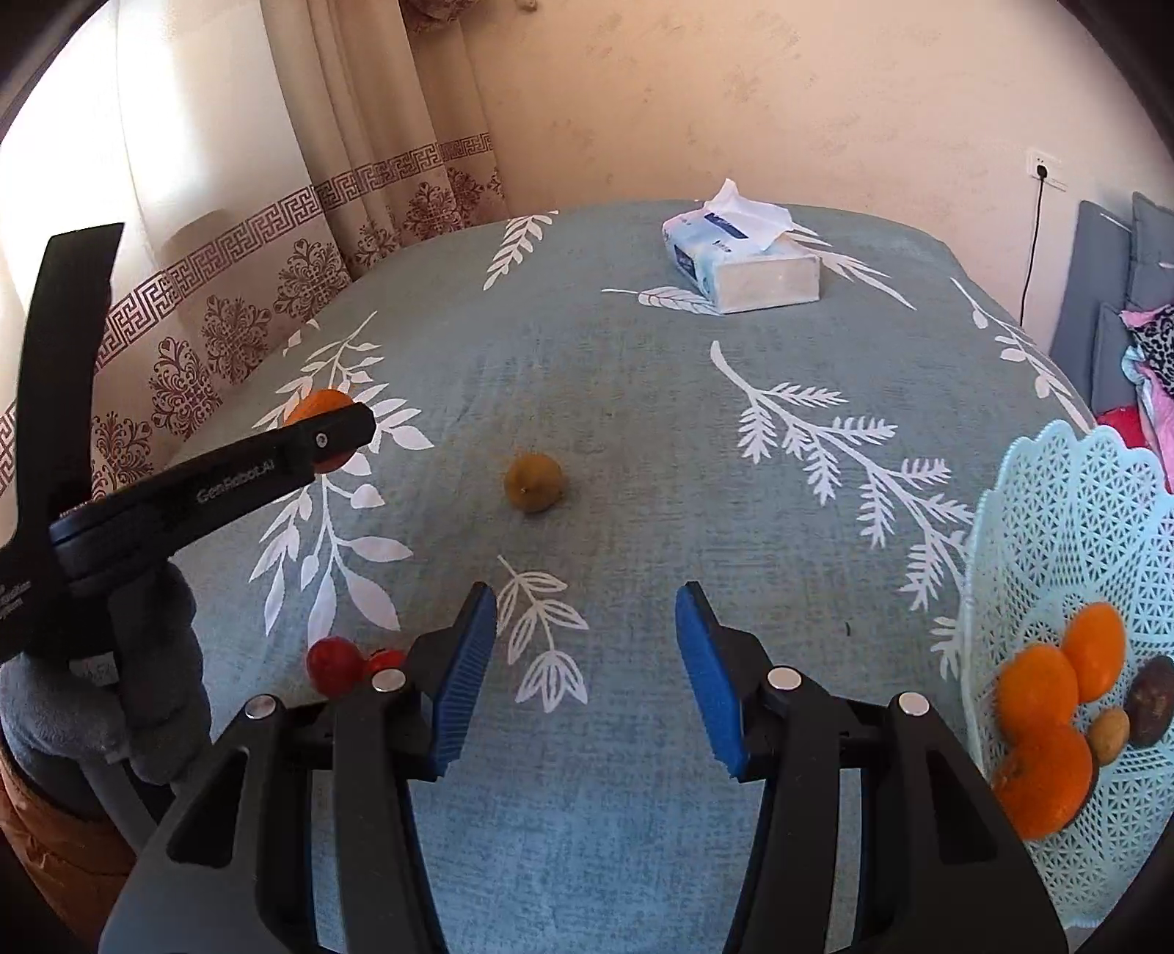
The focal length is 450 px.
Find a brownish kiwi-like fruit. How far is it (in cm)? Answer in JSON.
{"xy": [533, 482], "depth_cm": 20.5}
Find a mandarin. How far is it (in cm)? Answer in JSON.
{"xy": [315, 404], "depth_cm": 17.1}
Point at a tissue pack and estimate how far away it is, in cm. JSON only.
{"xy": [742, 257], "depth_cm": 27.6}
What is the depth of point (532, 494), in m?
0.21
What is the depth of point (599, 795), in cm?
12.5
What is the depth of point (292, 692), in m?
0.16
